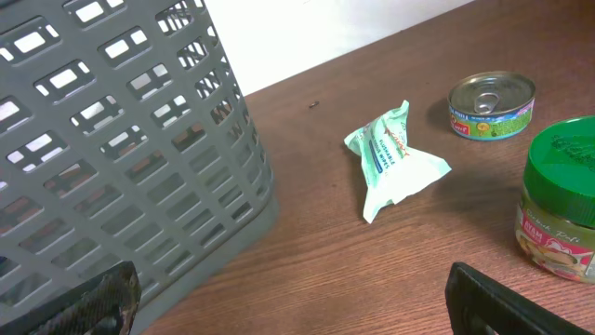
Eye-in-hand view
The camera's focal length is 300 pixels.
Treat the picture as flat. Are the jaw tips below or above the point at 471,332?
Above
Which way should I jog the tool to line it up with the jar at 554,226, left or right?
right
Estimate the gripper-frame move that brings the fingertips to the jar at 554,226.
Right 5.9 inches, then down 1.3 inches, then forward 2.8 inches
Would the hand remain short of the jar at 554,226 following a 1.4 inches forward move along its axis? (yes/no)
Yes
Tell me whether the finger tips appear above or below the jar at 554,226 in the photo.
Below
